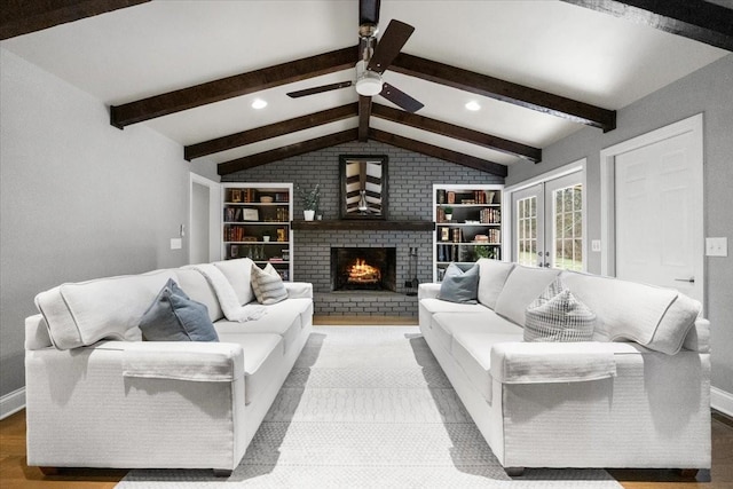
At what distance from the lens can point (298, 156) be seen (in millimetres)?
6551

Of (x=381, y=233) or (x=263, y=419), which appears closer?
(x=263, y=419)

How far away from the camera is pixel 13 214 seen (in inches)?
101

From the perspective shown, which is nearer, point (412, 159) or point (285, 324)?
point (285, 324)

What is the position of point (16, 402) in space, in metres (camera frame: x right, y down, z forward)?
(-2.24, 1.01, 2.62)

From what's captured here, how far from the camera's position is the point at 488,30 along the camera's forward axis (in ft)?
9.69

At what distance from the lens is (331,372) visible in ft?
11.2

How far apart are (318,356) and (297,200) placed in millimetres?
3238

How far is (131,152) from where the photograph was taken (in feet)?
12.8

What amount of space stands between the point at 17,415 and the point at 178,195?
2874 millimetres

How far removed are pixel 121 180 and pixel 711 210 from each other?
4.62 m

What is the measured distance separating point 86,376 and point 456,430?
76.2 inches

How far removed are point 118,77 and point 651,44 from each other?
3815mm

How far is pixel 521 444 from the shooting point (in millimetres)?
1854

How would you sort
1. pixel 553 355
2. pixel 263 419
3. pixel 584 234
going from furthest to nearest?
1. pixel 584 234
2. pixel 263 419
3. pixel 553 355

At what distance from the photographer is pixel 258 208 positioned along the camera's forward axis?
6777 millimetres

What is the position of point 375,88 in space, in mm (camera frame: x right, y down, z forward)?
(61, -1115, 2920)

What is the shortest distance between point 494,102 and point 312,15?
7.11ft

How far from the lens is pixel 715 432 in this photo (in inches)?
91.0

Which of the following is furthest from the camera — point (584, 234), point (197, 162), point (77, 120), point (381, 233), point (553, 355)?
point (381, 233)

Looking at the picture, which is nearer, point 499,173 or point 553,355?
point 553,355

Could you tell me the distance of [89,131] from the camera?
3.29 m

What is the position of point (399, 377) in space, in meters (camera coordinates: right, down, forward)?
(0.26, 1.07, 3.30)
